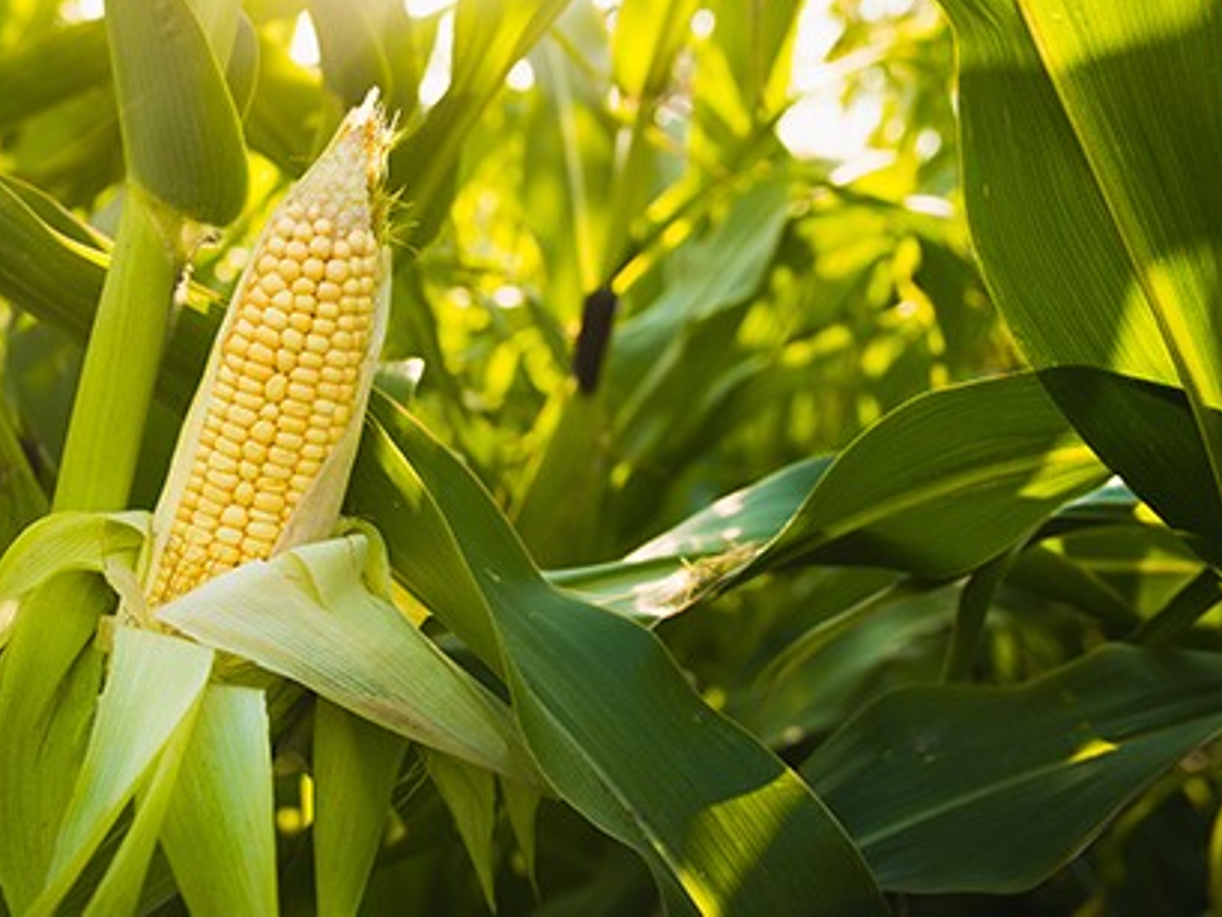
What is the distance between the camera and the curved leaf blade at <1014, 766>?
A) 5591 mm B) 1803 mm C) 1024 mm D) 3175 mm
C)
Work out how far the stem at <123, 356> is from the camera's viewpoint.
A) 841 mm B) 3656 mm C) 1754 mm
A)
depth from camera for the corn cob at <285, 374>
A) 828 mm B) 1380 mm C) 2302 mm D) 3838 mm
A)
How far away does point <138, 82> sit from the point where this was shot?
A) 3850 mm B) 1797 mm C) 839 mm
C)
